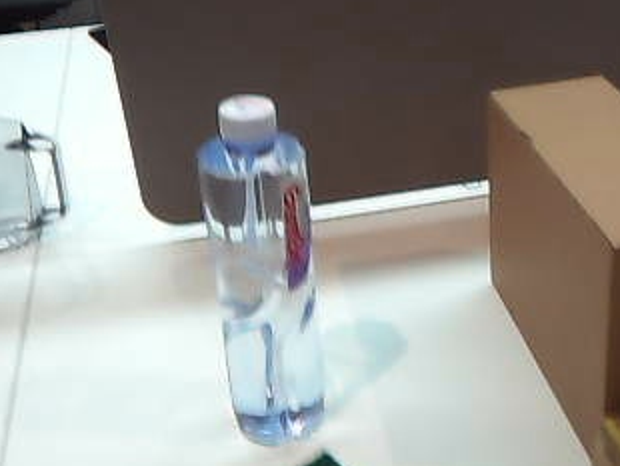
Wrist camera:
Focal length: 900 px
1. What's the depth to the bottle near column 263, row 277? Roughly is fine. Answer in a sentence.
As far as I can tell, the bottle near column 263, row 277 is 0.55 m from the camera.
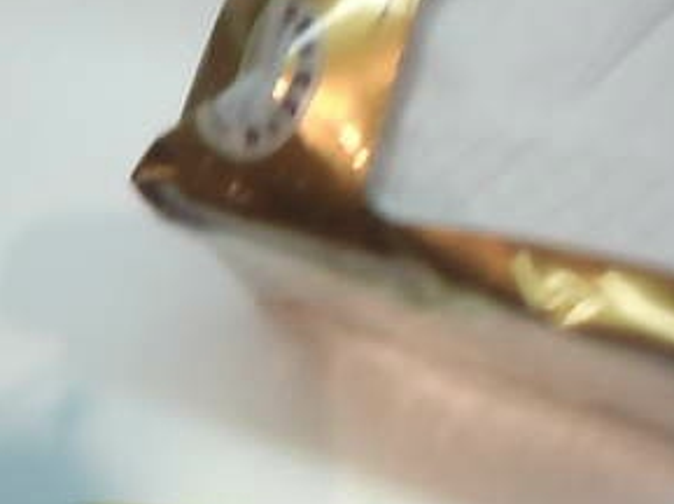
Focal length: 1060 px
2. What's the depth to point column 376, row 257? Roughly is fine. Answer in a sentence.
As far as I can tell, point column 376, row 257 is 0.14 m from the camera.
